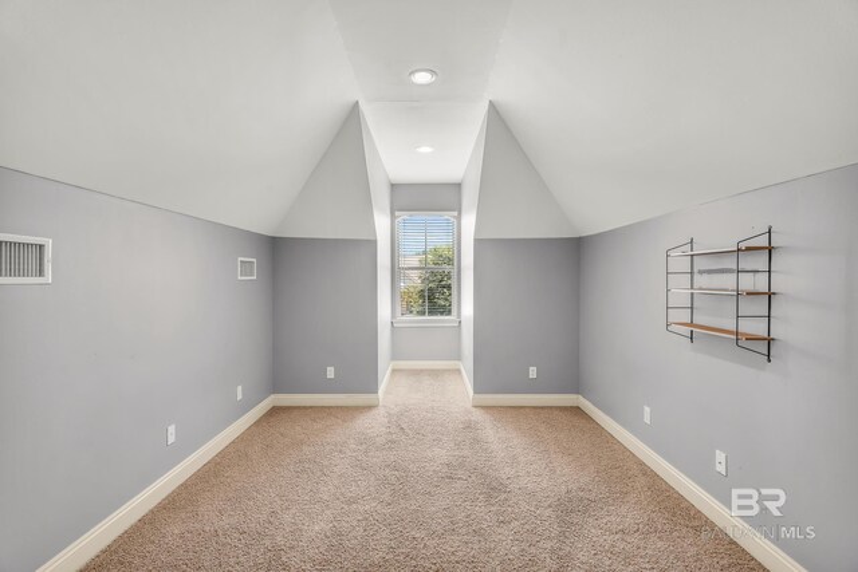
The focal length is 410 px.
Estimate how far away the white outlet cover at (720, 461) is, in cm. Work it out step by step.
Opposite edges: (721, 450), (721, 475)
True size ~ 12.8 cm
Size in the image = 475 - 450 = 25 px
Depth = focal length * true size / size in the image = 410 * 12.8 / 25 = 209.9 cm
